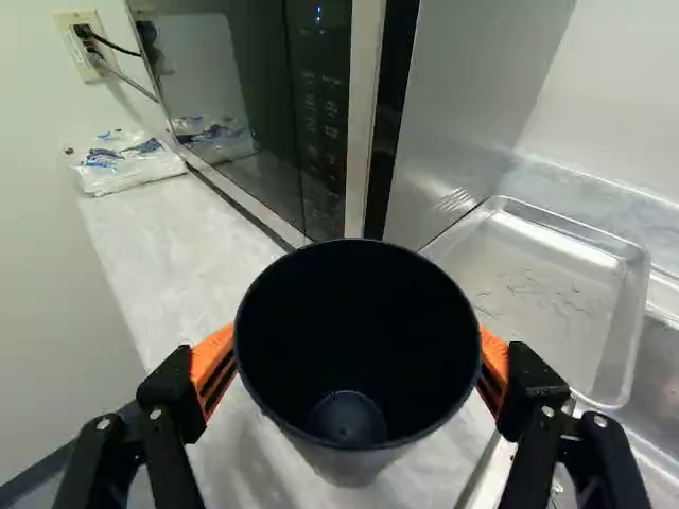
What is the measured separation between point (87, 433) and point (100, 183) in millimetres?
485

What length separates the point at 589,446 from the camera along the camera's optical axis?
9.5 cm

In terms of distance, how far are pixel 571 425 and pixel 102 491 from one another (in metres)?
0.176

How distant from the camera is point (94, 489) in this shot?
7.8 centimetres

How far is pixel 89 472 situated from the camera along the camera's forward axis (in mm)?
82

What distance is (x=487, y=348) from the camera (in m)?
0.129

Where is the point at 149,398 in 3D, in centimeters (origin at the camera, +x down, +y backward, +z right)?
(5.3, -10.0, -8.0)

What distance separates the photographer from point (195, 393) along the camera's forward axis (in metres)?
0.116

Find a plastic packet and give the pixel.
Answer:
(127,160)

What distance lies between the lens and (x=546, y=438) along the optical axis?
0.305ft

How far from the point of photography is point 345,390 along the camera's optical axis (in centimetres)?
19.8

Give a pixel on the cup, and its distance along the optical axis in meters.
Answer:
(354, 306), 0.148 meters

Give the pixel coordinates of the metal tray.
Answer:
[553, 298]

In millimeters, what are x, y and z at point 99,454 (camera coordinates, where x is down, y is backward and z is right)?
(69, -88, -91)

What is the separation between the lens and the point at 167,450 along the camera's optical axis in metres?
0.091
